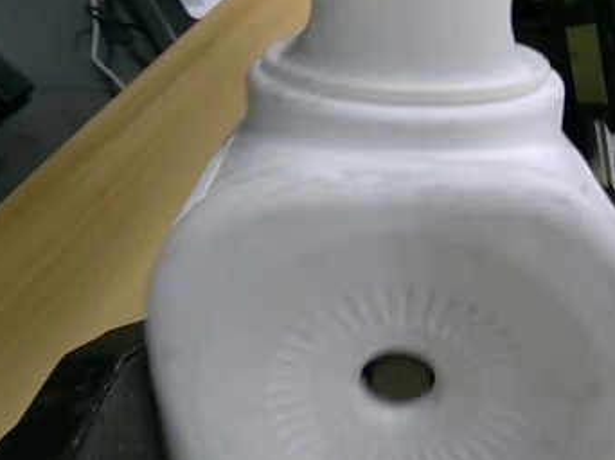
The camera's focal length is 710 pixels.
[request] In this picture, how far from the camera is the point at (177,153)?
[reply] 32.5cm
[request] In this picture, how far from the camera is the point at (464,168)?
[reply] 7.2cm
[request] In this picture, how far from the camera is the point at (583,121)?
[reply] 16.9cm
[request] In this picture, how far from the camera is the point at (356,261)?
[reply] 7.5cm
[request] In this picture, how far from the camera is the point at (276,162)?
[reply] 7.5cm
